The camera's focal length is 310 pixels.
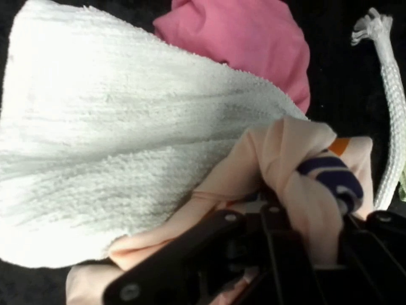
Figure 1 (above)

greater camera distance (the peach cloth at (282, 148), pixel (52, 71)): pixel (52, 71)
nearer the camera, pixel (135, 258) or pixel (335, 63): pixel (135, 258)
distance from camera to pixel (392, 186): 10.3 inches
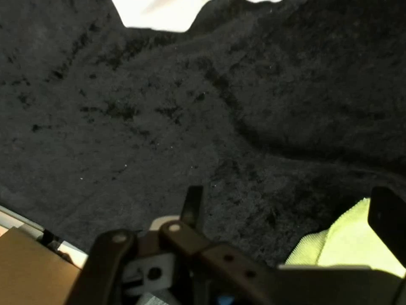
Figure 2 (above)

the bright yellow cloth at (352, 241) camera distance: 9.6 inches
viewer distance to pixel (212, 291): 3.8 inches
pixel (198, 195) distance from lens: 5.7 inches
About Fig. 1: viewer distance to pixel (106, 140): 7.3 inches
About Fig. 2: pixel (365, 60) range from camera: 9.0 inches
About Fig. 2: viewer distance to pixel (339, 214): 10.7 inches
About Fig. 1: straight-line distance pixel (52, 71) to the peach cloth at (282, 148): 5.5 inches
